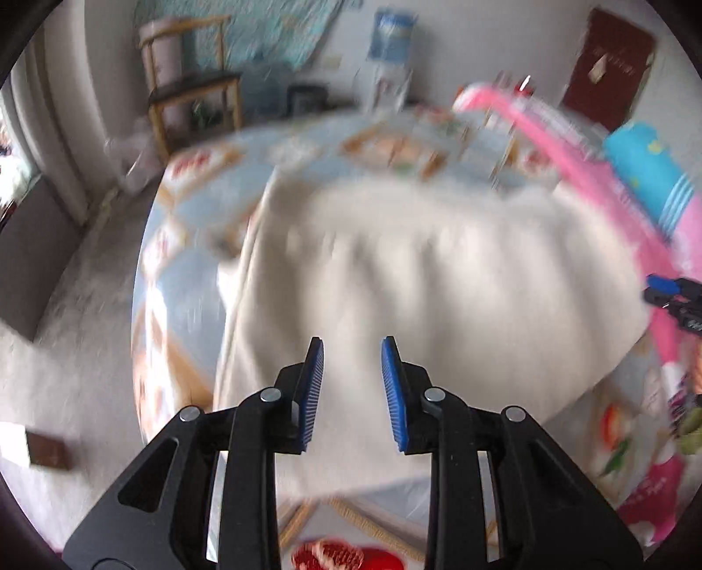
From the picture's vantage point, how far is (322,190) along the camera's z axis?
0.274 metres

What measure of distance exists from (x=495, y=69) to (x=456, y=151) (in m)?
2.130

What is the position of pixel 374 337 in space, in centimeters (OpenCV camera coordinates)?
(1.3, 3.5, 16.3)

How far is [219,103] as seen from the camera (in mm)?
1229

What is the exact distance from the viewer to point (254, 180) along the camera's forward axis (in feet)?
0.930

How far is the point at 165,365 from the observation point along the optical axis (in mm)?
163

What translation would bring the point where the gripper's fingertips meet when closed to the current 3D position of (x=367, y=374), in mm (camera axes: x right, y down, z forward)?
(8, 20, 18)

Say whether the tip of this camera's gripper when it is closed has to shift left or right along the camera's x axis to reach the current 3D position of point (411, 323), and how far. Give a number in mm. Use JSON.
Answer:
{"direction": "right", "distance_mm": 38}

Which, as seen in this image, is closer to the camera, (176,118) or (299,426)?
(299,426)

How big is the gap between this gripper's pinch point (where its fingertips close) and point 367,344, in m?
0.031

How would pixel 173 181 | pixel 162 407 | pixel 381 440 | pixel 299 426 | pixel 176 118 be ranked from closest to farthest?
pixel 299 426, pixel 381 440, pixel 162 407, pixel 173 181, pixel 176 118

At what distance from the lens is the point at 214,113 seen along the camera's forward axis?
126.9 cm

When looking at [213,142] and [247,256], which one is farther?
[213,142]

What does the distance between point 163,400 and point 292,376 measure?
0.147m

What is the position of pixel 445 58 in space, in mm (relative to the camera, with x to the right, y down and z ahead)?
(677, -1613, 1391)

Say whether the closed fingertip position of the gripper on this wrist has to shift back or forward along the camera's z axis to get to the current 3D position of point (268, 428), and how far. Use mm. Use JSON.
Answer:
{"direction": "back", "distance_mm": 65}

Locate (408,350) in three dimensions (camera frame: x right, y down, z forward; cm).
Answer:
(3.4, 4.4, 16.0)

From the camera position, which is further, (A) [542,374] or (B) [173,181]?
(B) [173,181]

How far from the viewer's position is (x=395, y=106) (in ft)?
4.990

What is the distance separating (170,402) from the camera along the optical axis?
0.148 metres

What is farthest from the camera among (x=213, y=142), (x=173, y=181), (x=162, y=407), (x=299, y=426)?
(x=213, y=142)

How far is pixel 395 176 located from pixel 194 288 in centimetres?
25.6

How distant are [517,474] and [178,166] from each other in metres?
0.439

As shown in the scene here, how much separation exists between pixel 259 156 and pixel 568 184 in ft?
1.698

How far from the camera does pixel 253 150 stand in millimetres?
321

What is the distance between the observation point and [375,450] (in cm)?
12.3

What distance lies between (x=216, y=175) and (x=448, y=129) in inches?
16.15
